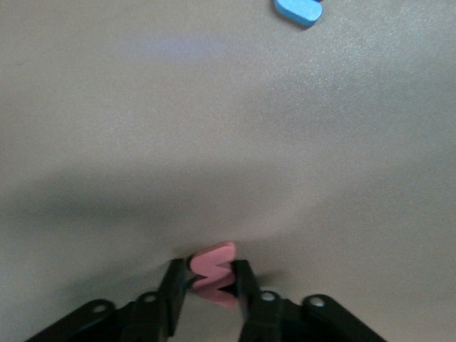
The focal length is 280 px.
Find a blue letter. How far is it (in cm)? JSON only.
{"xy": [300, 11], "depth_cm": 12.6}
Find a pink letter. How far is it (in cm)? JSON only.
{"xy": [214, 273], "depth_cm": 14.5}
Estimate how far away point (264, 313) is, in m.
0.10
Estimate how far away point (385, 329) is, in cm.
15.8
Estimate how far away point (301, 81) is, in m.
0.14
